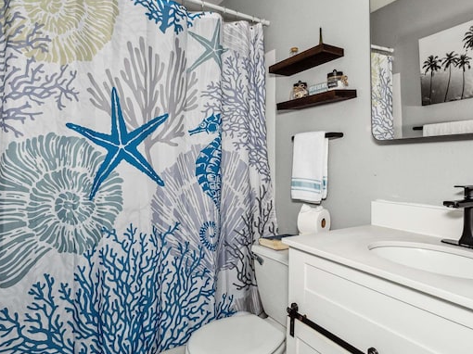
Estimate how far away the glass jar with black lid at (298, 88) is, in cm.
180.0
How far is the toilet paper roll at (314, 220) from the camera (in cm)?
158.8
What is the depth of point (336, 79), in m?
1.55
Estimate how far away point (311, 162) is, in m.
1.69
